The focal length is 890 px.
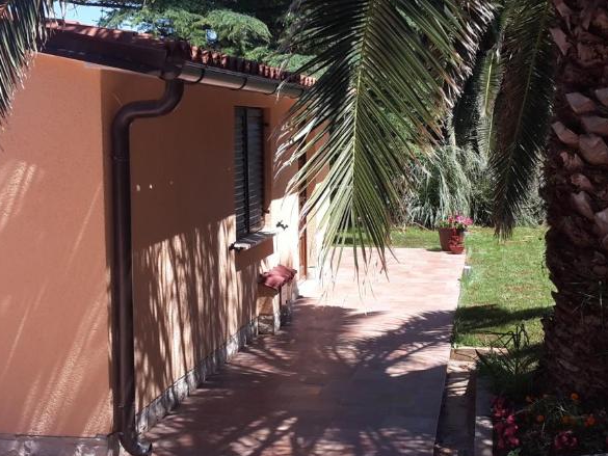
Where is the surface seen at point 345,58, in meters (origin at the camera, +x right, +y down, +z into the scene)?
(0.22, -0.91, 4.78)

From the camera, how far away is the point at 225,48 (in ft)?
71.9

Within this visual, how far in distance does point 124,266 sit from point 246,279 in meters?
3.50

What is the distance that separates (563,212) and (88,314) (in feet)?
10.8

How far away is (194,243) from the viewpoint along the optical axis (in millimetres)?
7849

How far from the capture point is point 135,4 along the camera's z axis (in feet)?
73.9

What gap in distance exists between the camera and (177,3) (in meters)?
21.2

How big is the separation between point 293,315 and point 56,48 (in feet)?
20.3

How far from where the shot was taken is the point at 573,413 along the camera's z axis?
5.86m

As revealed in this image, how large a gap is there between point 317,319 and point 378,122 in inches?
261

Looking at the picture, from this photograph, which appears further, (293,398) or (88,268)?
(293,398)

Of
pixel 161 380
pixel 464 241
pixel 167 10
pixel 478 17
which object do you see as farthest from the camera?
pixel 167 10

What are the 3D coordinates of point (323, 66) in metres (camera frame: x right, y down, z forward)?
(0.11, -0.88, 4.82)

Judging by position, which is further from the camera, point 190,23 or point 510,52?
point 190,23

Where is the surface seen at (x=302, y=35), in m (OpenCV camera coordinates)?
(-0.01, -1.08, 4.97)

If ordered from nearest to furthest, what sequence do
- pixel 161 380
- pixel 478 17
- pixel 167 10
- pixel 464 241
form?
pixel 478 17, pixel 161 380, pixel 464 241, pixel 167 10

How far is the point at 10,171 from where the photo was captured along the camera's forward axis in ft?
20.0

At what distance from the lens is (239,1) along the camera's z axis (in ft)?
74.0

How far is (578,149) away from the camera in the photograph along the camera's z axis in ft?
18.4

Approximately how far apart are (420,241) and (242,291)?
9.22 metres

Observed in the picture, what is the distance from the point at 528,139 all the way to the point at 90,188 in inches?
166

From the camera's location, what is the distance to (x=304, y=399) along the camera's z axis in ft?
25.2

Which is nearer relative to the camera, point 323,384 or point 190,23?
point 323,384
